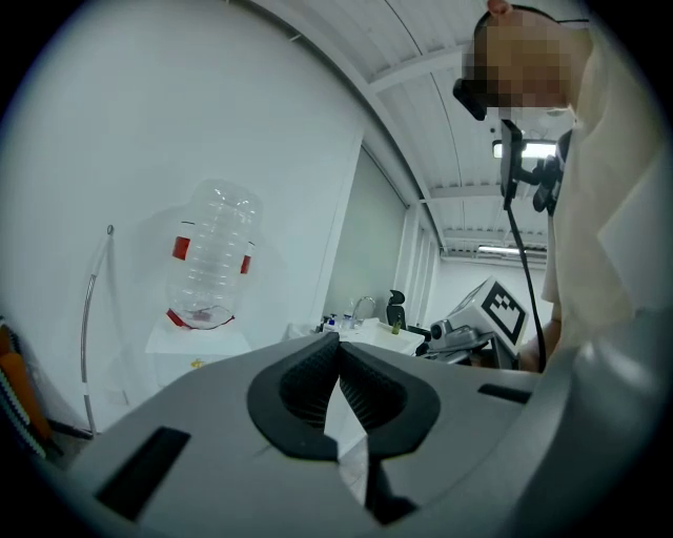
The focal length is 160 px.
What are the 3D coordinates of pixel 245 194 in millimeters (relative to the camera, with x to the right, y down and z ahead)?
(-286, -218, 421)

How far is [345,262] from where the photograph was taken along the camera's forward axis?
4.541 feet

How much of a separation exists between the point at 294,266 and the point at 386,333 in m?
0.984

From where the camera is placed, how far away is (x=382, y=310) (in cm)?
211.4

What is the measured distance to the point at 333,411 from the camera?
0.529 meters

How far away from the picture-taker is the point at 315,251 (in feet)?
3.125

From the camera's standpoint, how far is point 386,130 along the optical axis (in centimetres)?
146.8

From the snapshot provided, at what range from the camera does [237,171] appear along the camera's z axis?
1.879 feet

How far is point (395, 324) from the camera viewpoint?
1.309 metres

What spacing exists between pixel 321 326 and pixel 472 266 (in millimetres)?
5636

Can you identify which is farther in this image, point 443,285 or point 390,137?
point 443,285

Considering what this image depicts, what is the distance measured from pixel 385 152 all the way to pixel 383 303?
1.904m

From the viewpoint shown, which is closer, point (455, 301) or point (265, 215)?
point (265, 215)

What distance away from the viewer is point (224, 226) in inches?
15.19

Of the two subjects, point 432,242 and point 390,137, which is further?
point 432,242

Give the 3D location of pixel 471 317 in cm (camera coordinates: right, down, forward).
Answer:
(13.5, 5.3, 12.9)

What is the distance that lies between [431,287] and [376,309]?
2.715 meters
